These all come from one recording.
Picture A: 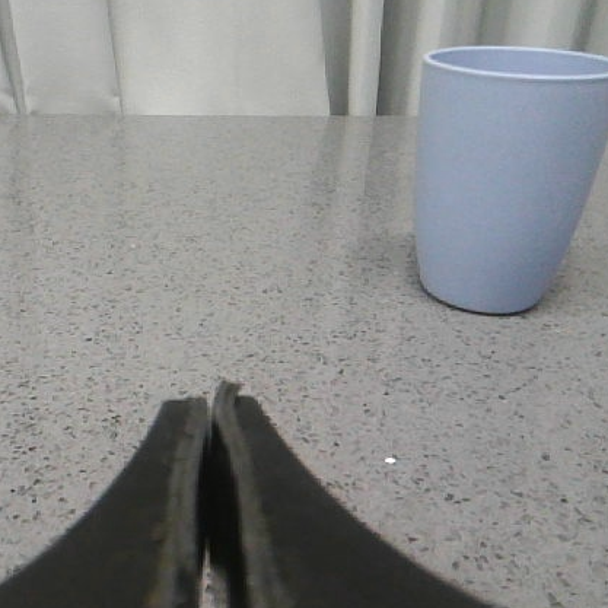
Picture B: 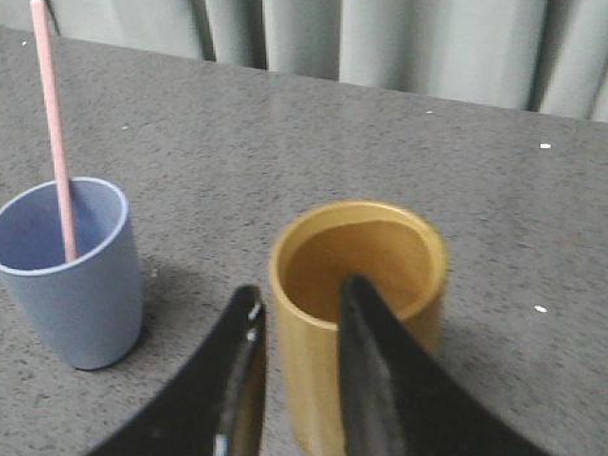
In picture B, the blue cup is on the left.
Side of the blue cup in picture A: right.
